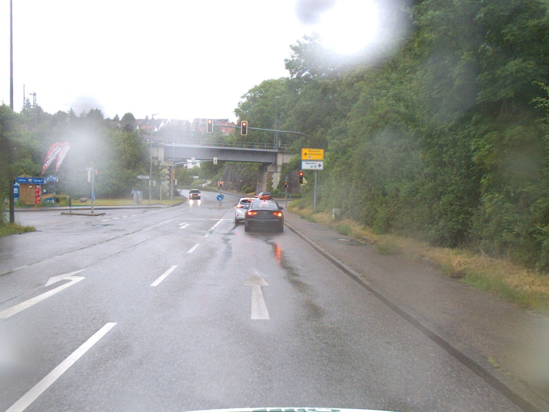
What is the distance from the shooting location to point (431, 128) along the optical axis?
16436mm

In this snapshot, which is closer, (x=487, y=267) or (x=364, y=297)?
(x=364, y=297)

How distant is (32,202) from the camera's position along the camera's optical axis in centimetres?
5192

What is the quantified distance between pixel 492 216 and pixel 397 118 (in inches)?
332

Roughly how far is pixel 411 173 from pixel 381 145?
262 centimetres

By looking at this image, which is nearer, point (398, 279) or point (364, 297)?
point (364, 297)

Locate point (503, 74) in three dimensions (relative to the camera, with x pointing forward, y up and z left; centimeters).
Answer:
(1197, 270, -494)

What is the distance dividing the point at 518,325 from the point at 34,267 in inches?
377

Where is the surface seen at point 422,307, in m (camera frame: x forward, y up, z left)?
(7.69, -1.33, -2.04)

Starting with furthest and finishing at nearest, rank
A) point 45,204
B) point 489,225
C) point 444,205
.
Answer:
point 45,204 → point 444,205 → point 489,225

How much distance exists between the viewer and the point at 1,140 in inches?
863

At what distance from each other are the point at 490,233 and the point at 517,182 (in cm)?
125

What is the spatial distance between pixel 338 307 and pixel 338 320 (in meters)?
0.76

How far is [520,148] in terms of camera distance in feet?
39.3

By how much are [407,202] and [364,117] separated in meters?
8.14

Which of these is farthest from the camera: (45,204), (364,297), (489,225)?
(45,204)

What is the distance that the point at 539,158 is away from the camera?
11.7 m

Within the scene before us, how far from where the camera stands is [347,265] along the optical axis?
12.4 m

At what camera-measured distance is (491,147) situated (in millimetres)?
11795

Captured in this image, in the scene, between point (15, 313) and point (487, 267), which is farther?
point (487, 267)

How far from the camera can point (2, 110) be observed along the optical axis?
2200 centimetres

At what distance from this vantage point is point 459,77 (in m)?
12.8

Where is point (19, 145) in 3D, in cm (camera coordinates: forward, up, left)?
(2224, 232, 1031)
